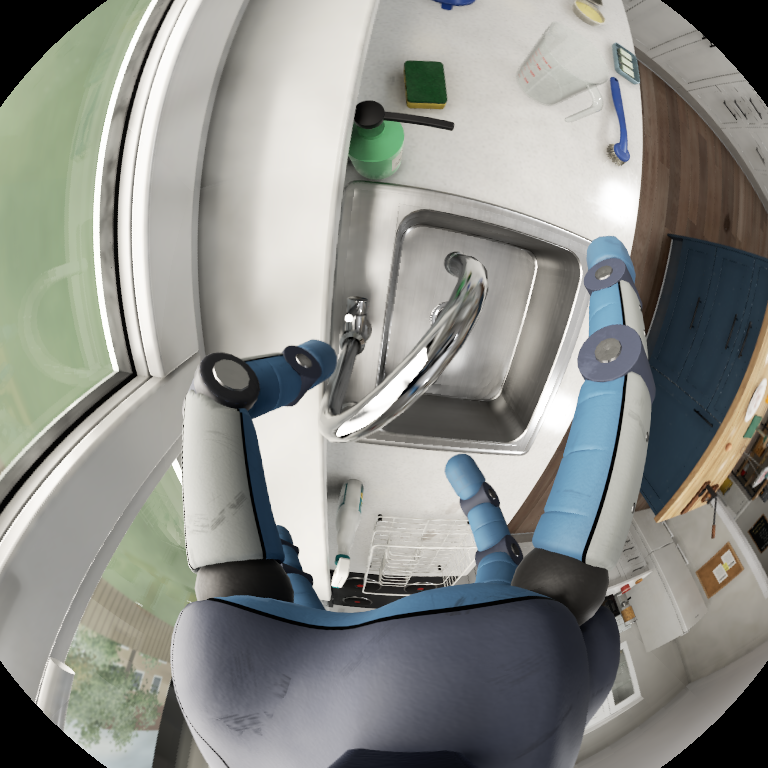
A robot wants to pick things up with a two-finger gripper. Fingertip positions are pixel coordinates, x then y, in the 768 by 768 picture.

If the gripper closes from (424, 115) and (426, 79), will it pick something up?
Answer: No

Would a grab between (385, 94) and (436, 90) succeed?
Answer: No

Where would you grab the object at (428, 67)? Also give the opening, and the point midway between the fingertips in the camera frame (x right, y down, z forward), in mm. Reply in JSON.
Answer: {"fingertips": [[399, 86], [449, 88]], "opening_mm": 86, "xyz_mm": [68, -498, 288]}

